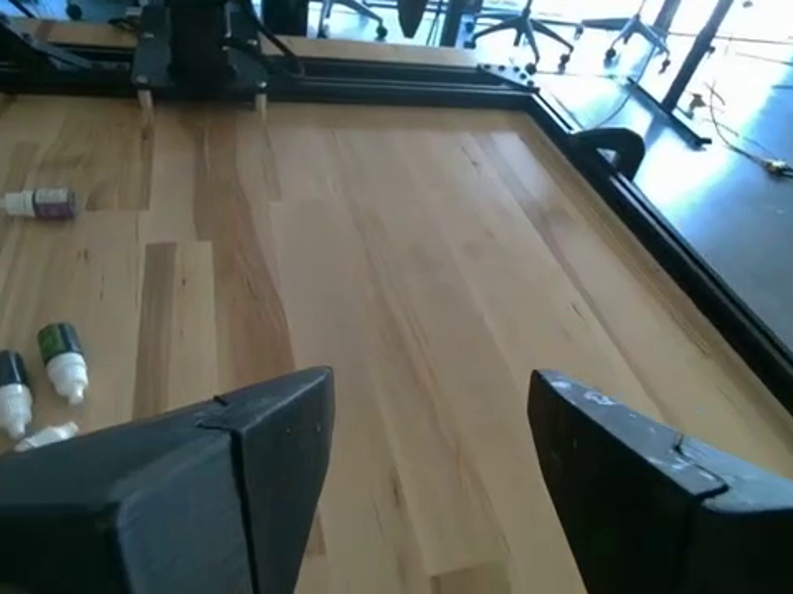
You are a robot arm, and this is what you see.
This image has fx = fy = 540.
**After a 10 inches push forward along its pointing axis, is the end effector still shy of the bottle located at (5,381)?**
nope

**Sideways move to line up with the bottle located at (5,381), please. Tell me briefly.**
From here, 8.0 inches to the left.

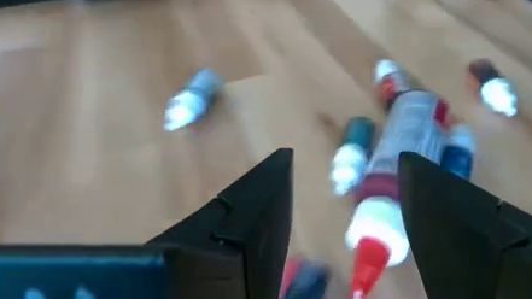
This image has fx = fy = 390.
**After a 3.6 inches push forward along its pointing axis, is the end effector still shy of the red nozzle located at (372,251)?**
nope

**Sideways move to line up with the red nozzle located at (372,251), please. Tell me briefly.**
From here, 0.5 inches to the right.

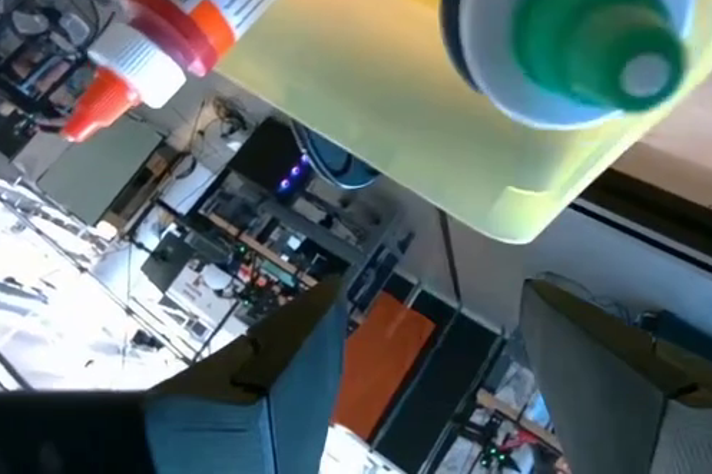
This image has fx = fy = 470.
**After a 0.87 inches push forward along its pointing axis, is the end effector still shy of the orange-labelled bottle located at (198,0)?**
yep

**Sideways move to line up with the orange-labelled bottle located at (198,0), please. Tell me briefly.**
From here, 2.7 inches to the left.

